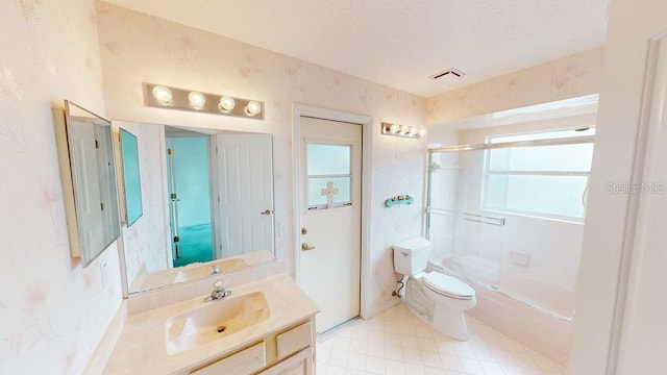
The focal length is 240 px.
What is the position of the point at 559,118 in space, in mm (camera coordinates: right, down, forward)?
(2115, -650, 2219)

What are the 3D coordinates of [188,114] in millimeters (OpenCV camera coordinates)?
(-819, -414, 1333)

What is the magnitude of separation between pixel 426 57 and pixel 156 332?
88.3 inches

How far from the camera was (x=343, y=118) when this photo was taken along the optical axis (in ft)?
6.48

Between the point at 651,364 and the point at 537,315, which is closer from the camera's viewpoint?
the point at 651,364

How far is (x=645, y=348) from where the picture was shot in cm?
40

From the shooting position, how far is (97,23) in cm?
110

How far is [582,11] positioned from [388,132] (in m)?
1.34

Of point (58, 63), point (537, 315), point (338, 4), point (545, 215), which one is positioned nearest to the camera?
point (58, 63)

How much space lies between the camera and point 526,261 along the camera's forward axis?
8.14 feet

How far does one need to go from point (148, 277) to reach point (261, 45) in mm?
1506

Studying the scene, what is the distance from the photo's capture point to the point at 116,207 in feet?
3.54

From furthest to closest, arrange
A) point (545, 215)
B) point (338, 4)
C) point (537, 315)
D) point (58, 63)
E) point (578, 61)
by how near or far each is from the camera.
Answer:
1. point (545, 215)
2. point (537, 315)
3. point (578, 61)
4. point (338, 4)
5. point (58, 63)

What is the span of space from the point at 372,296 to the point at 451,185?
1650mm

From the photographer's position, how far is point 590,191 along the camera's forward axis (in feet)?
1.61

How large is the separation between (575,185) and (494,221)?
76 cm

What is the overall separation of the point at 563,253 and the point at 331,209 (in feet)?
7.39

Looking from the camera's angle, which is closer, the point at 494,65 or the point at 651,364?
the point at 651,364

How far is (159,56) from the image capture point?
4.07ft

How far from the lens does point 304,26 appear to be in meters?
1.32

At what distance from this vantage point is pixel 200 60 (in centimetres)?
134

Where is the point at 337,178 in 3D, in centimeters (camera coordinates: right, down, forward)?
(3, -8, 215)

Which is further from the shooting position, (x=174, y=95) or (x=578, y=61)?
(x=578, y=61)
